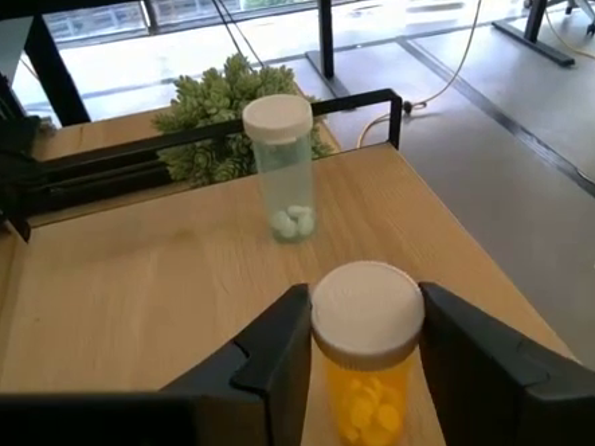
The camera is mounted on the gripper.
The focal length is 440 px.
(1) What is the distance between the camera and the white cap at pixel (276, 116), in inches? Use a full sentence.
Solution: The white cap at pixel (276, 116) lies at roughly 6.5 in from the camera.
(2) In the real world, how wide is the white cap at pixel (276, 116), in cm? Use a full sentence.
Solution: From the image, the width of the white cap at pixel (276, 116) is estimated at 2.6 cm.
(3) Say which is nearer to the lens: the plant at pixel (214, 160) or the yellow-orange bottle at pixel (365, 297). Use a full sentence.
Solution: Between the plant at pixel (214, 160) and the yellow-orange bottle at pixel (365, 297), the one that comes first in depth is the yellow-orange bottle.
